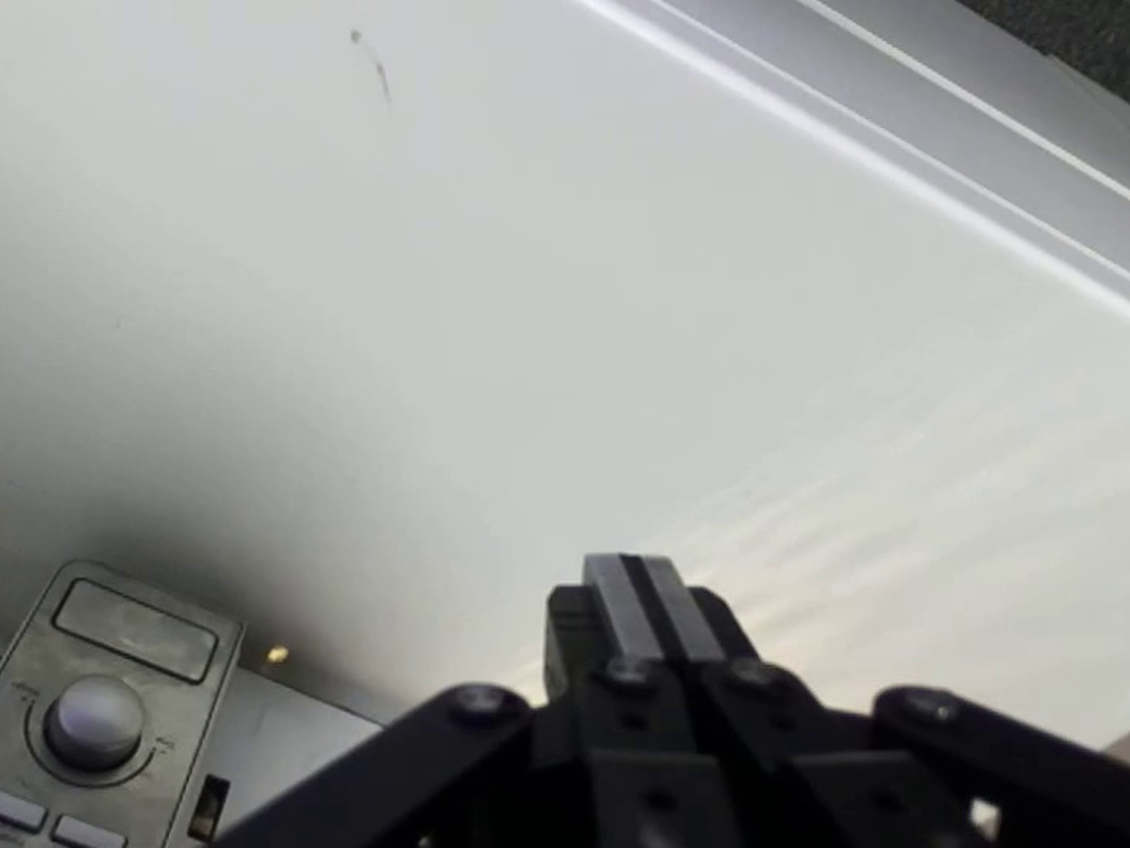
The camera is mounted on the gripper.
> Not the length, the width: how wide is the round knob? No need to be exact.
Roughly 0.03 m
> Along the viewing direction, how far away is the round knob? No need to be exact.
Roughly 0.35 m
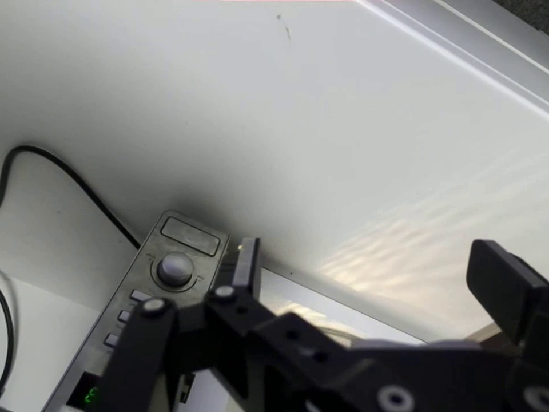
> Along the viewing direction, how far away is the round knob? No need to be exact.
Roughly 0.37 m
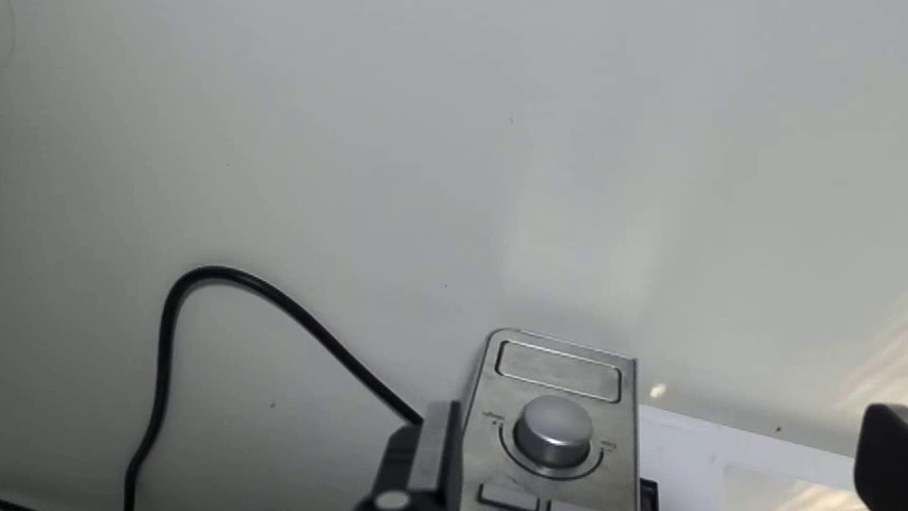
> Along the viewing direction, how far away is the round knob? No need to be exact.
Roughly 0.30 m
